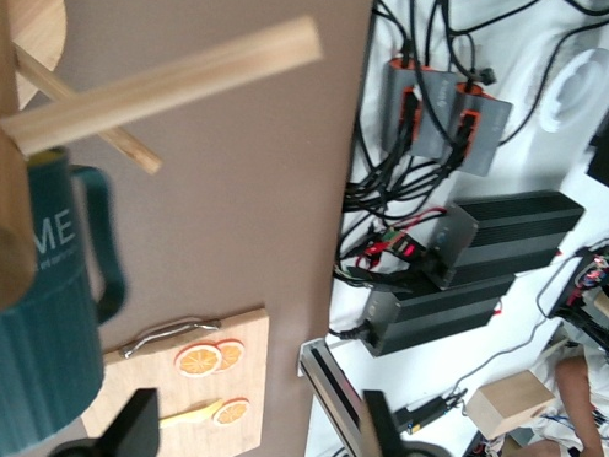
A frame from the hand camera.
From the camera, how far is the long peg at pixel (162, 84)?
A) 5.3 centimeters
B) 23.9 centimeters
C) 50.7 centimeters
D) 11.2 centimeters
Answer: D)
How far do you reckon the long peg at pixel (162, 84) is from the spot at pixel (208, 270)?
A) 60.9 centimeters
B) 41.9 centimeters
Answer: B)
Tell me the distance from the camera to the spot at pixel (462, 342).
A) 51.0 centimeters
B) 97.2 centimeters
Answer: B)
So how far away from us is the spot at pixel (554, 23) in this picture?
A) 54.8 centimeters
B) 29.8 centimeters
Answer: A)
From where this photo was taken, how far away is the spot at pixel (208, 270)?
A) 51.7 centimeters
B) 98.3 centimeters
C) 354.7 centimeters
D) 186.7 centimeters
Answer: A)
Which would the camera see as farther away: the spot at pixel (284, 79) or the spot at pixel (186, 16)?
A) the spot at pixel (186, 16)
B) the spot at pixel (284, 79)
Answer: B)
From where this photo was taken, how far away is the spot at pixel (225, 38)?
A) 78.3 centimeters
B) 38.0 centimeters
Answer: B)
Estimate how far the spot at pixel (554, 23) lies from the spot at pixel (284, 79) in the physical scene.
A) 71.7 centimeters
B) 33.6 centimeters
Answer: B)
